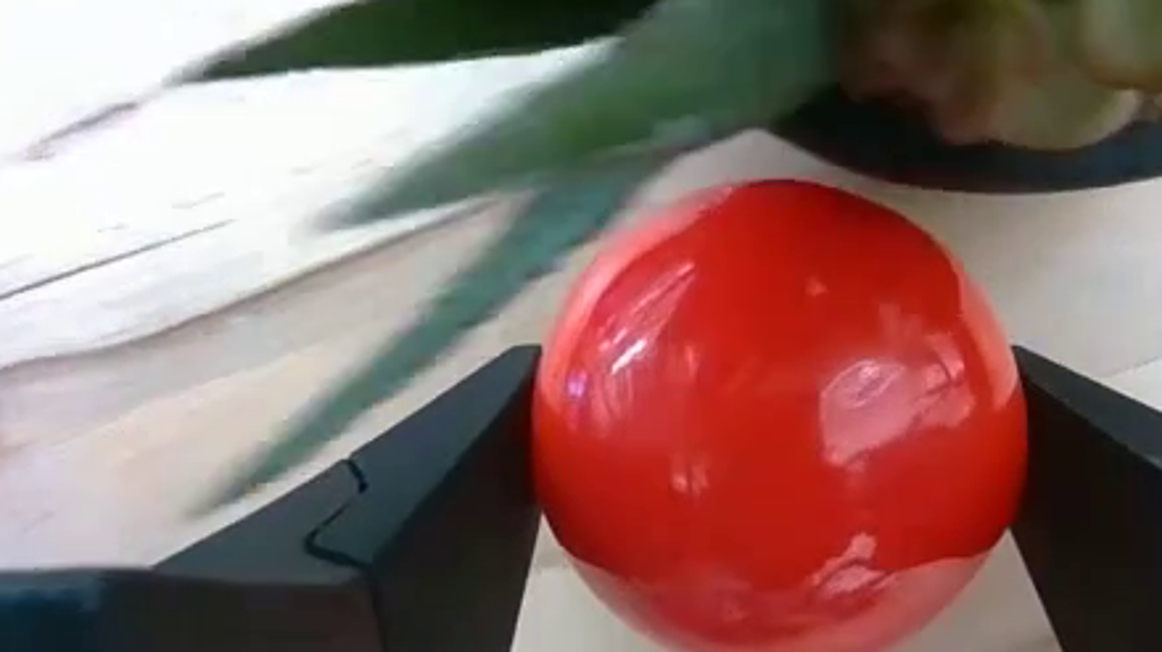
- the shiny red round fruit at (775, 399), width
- approximately 0.050 m
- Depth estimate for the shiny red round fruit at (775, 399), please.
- approximately 0.080 m
